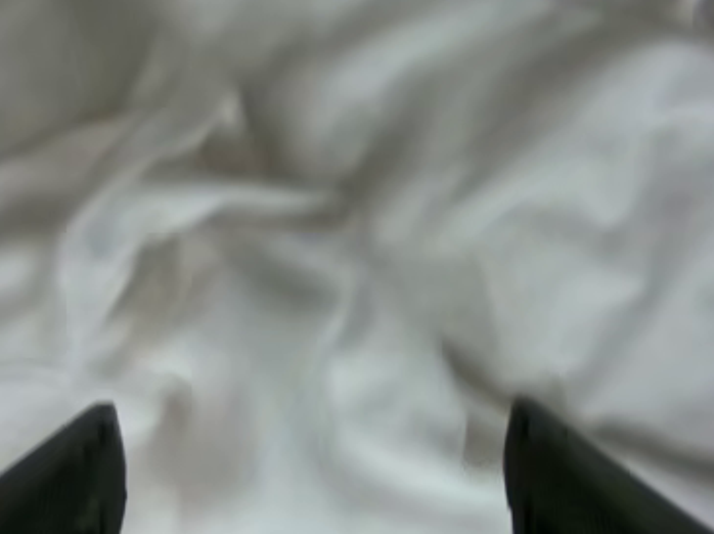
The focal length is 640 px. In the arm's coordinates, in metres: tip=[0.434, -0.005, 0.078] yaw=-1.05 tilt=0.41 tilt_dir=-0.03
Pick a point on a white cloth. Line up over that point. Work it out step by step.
White cloth: at (298, 151)
Going straight down, the gripper lands at: (246, 298)
Error right in the image ≈ 0.014 m
Error up in the image ≈ 0.041 m
Image right, in the arm's axes = (cos(yaw), sin(yaw)) = (cos(-1.05), sin(-1.05)) = (0.498, -0.867)
Image up, in the arm's axes = (-sin(yaw), cos(yaw)) = (0.867, 0.498)
Move = error right × image right + error up × image up = 0.014 × (0.498, -0.867) + 0.041 × (0.867, 0.498) = (0.043, 0.008) m
New position = tip + move = (0.434, -0.005) + (0.043, 0.008) = (0.477, 0.003) m
Distance to move = √(0.043² + 0.008²) = 0.044 m
Lined up before moving (within 0.02 m)? 0.044 ≥ 0.02, so no
